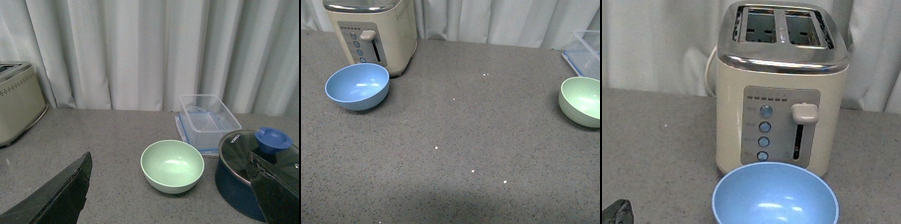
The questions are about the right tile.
How far from the camera would you say the toaster seen at 782,88 is (centimetres)? Just the number. -> 42.8
Can you estimate how far the spot at pixel 760,159 is from the toaster seen at 782,88 (centimetres)? Just the number. -> 10.2
From the camera, how far is the spot at pixel 878,23 (centimetres)? Just the number. -> 62.3
What distance is the spot at pixel 727,57 from the camera at (centimetres)? Just the number. -> 43.2
